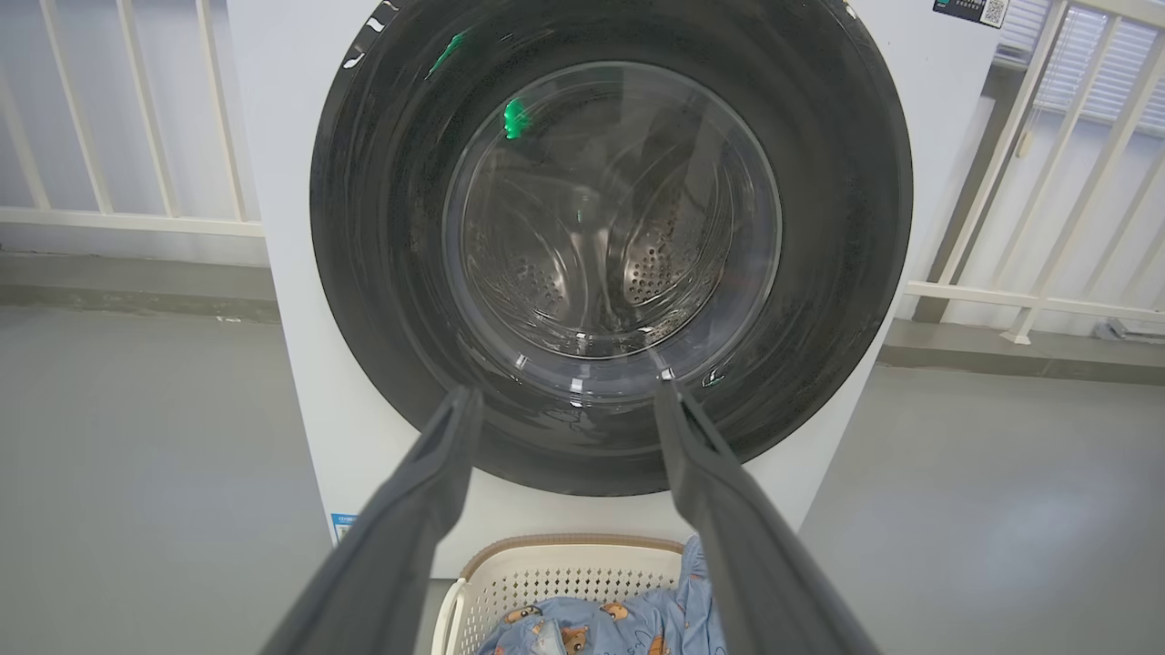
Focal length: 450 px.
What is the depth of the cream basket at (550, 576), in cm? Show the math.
Physical size ≈ 23.6 cm
Endpoints: (438, 614), (661, 539)
Size in pixels = √((661 − 438)² + (614 − 539)²) = 235 px
Depth = focal length × physical size ÷ size in pixels = 450 × 23.6 ÷ 235 = 45.2 cm
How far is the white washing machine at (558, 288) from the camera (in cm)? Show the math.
Physical size ≈ 50.1 cm
Endpoints: (277, 288), (900, 288)
Size in pixels = 900 − 277 = 623 px
Depth = focal length × physical size ÷ size in pixels = 450 × 50.1 ÷ 623 = 36.2 cm
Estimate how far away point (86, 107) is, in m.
0.924
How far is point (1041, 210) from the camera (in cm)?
105.4
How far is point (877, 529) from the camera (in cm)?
69.8
